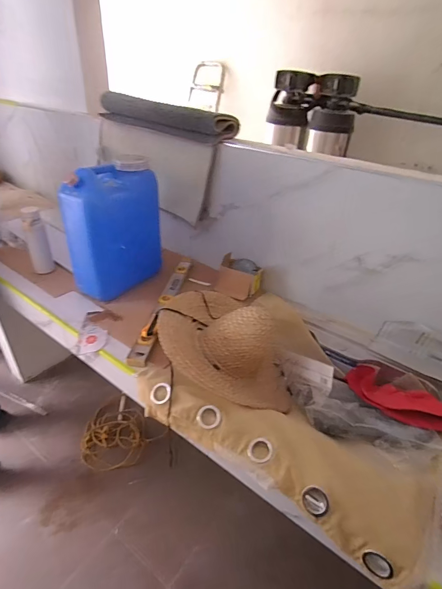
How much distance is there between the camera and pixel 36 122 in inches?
80.08

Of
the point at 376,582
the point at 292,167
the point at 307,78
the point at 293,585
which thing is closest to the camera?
the point at 376,582

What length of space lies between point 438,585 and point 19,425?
82.24 inches

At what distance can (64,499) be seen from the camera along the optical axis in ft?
5.29

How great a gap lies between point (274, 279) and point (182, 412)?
2.326 feet

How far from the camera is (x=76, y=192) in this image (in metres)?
1.07

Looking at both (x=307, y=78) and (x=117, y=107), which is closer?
(x=117, y=107)

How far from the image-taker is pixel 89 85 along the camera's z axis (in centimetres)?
167.9

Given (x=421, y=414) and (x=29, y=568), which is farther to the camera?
(x=29, y=568)

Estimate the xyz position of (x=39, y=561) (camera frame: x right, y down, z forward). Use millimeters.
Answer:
(-711, 1046, 1344)

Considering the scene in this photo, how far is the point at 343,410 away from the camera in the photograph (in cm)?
88.1

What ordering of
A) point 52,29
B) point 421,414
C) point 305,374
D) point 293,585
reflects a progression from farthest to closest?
1. point 52,29
2. point 293,585
3. point 305,374
4. point 421,414

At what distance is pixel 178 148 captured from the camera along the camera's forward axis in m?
1.39

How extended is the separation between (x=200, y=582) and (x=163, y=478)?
1.381ft

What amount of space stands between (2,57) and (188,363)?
2.28 meters

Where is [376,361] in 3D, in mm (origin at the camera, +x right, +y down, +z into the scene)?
(507, 219, 1117)

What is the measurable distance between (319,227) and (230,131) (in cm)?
48.0

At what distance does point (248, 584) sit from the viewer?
1361 mm

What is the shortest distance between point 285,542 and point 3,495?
1.31m

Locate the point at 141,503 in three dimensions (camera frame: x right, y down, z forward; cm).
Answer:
(-36.4, 95.8, 157.0)

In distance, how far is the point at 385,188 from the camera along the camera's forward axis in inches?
40.41

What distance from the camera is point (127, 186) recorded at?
3.904ft

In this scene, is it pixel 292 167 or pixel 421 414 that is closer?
pixel 421 414
